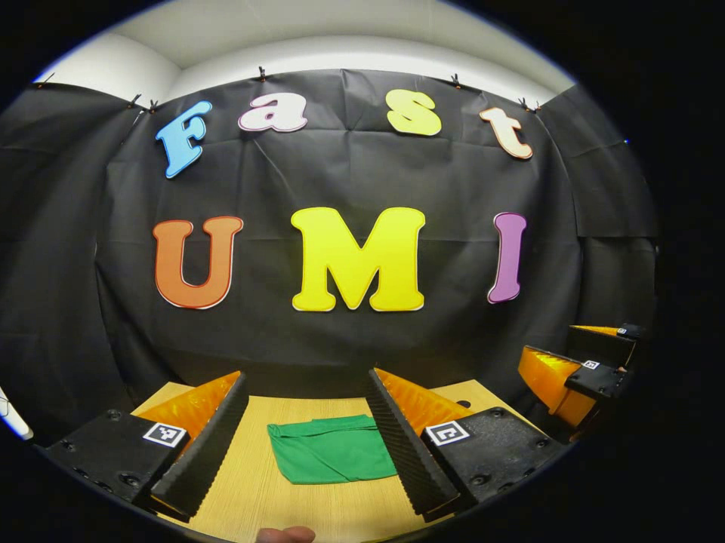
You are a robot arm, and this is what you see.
In three-dimensional space, how far apart are the spot at pixel column 243, row 454 and the spot at pixel column 325, row 359?
0.337 meters
Compute the depth of the spot at pixel column 243, row 454 in camera coordinates.
0.313 meters
If you measured from the camera, would the spot at pixel column 427, row 435 or the spot at pixel column 138, row 337 be closer?
The spot at pixel column 427, row 435
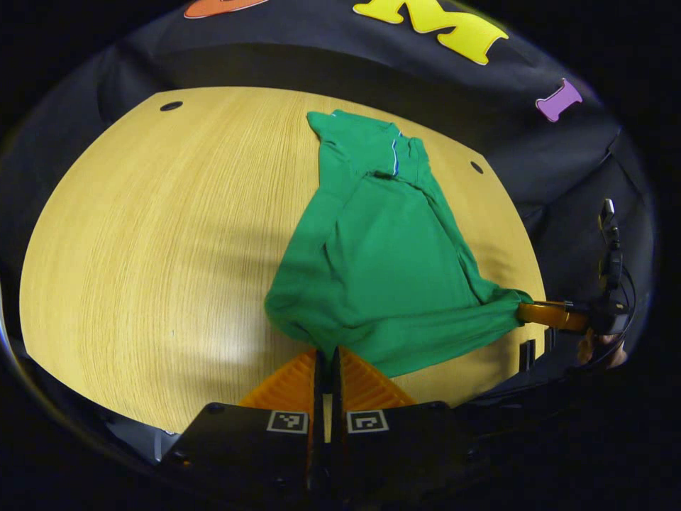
In three-dimensional space, how far apart are the spot at pixel column 481, row 143 and the spot at pixel column 424, row 270?
0.623 meters
Compute the depth of the spot at pixel column 424, row 270 in camera coordinates.
0.292 meters
If you measured from the camera, would the spot at pixel column 478, row 294 or the spot at pixel column 254, row 95 be closer?
The spot at pixel column 478, row 294
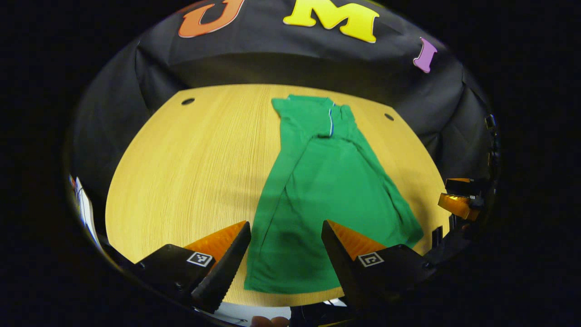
In three-dimensional space, how far apart are the spot at pixel column 318, row 211 and the spot at pixel column 361, row 116?
0.384 meters
Compute the depth of the spot at pixel column 268, row 156 in camera coordinates.
0.262 meters
If you measured from the camera, would the spot at pixel column 366, row 139 or the spot at pixel column 343, row 250 be closer?
The spot at pixel column 343, row 250
